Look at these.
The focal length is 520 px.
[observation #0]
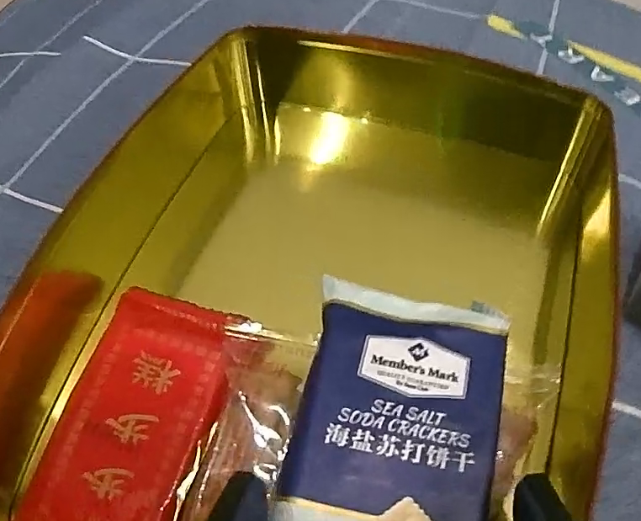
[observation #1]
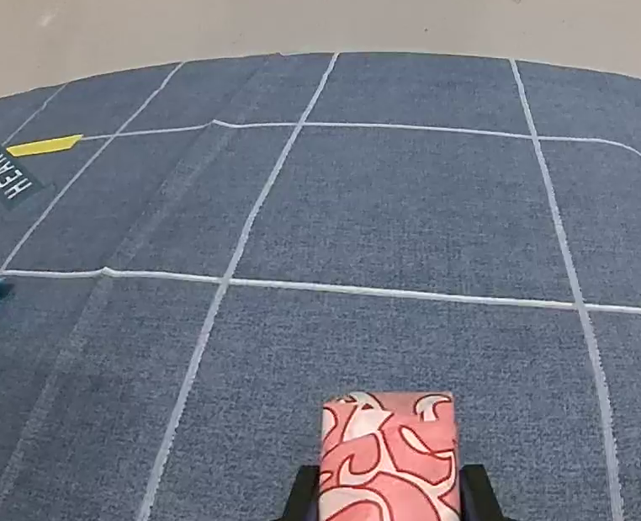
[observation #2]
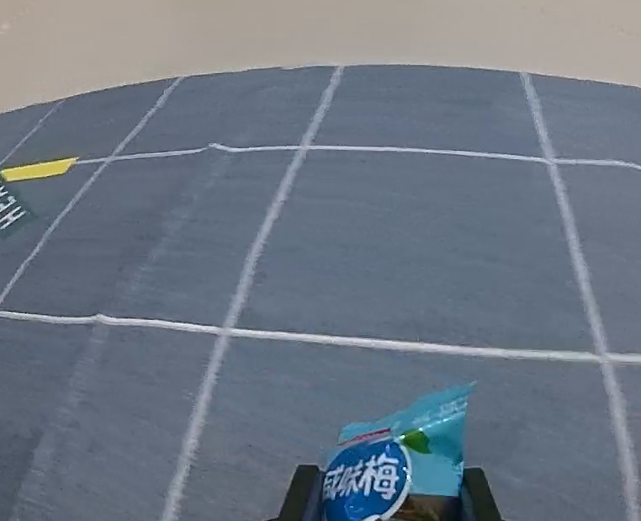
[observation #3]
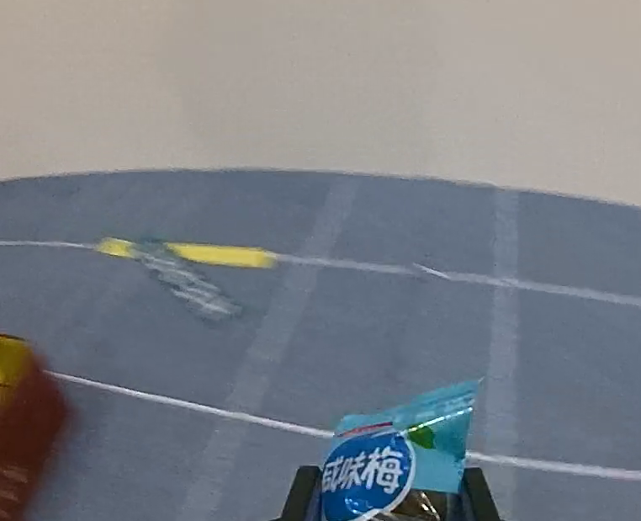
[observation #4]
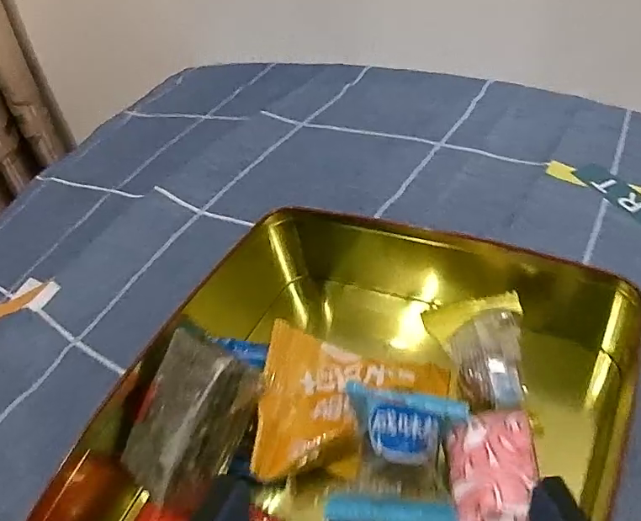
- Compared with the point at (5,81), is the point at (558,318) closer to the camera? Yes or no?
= yes
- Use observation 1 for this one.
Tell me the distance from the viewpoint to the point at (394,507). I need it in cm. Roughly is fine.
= 9
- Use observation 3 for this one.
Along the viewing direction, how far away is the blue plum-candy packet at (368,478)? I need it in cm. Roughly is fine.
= 10
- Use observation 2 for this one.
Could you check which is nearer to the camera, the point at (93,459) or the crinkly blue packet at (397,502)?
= crinkly blue packet at (397,502)
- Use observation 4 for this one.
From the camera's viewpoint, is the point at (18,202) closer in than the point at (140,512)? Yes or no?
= no
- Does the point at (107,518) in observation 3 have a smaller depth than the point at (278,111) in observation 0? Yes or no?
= yes
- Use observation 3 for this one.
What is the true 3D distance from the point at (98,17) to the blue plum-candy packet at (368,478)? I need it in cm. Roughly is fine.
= 47
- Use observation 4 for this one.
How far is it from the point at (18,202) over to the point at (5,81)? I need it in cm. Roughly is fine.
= 58
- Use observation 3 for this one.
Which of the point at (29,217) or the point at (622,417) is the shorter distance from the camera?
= point at (622,417)
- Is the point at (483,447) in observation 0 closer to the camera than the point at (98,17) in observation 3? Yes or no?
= yes
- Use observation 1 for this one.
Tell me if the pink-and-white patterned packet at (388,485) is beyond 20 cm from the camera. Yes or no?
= no
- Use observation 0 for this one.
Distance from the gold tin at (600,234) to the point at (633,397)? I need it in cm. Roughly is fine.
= 6
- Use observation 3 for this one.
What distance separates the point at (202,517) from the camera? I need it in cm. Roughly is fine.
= 19
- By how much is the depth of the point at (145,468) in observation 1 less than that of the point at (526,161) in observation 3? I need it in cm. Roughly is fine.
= 24
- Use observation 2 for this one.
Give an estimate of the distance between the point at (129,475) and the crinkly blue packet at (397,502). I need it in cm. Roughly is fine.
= 9
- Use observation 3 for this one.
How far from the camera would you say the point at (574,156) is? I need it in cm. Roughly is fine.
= 35
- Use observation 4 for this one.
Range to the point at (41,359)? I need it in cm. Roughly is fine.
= 27
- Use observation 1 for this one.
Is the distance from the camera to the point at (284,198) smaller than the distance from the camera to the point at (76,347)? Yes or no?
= no
